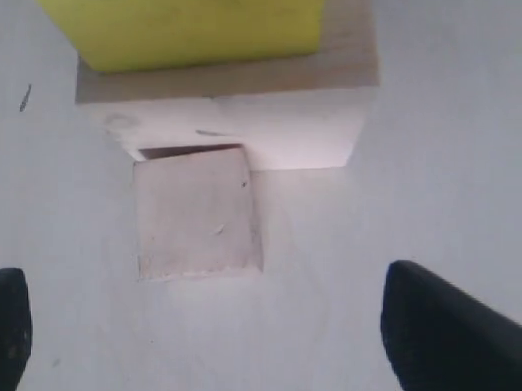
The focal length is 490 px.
Q1. Estimate how far from the lens the small pale wood cube seen at (x=196, y=208) is. [inches] Round it.
A1. 6

Q2. Confirm or deny: the small pale wood cube seen at (x=196, y=208) is wider than 1 in. Reply YES or NO.
A2. YES

